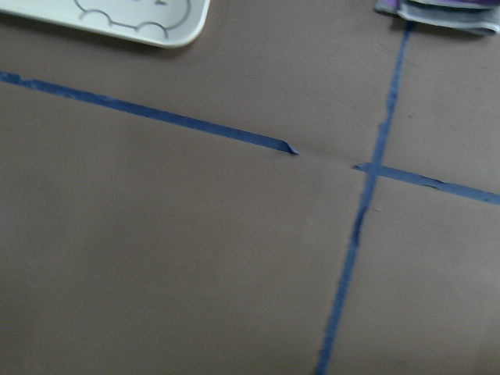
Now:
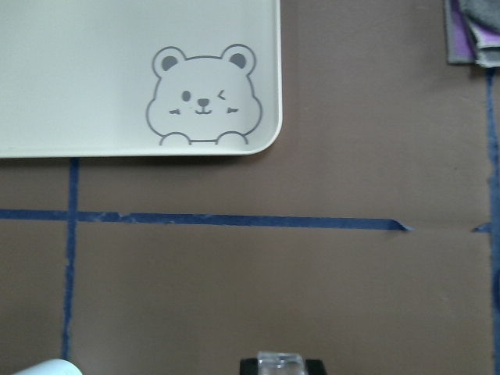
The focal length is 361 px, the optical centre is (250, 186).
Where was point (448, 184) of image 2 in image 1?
[343, 121]
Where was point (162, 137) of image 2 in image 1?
[83, 12]
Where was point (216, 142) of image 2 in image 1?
[136, 29]
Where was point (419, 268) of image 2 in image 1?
[297, 191]
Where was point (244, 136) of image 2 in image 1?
[166, 30]
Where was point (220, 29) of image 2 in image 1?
out of view
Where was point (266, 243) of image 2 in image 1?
[161, 137]
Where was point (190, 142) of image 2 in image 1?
[110, 23]
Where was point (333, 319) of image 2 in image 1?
[207, 221]
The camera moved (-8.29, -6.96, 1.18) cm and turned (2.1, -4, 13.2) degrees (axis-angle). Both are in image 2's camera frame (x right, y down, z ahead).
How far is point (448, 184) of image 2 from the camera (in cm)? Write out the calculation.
In image 1: (343, 121)
Lens distortion: small
Without the rotation = (343, 121) rotated by (-2.1, 4, -13.2) degrees = (353, 111)
Disparity in x = 353 - 448 = -95 px
Pixels from centre = 353 - 250 = 103 px
Depth = (focal length * move right - pixels from centre * move ahead) / disparity = (361 * (-8.29) - 103 * 1.18) / (-95) = (-2992.69 - 121.54) / (-95) = -3114.23 / (-95) = 32.8 cm
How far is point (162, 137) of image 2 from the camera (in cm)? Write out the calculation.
In image 1: (83, 12)
Lens distortion: small
Without the rotation = (83, 12) rotated by (-2.1, 4, -13.2) degrees = (83, 71)
Disparity in x = 83 - 162 = -79 px
Pixels from centre = 83 - 250 = -167 px
Depth = (focal length * move right - pixels from centre * move ahead) / disparity = (361 * (-8.29) - (-167) * 1.18) / (-79) = (-2992.69 - (-197.06)) / (-79) = -2795.63 / (-79) = 35.4 cm
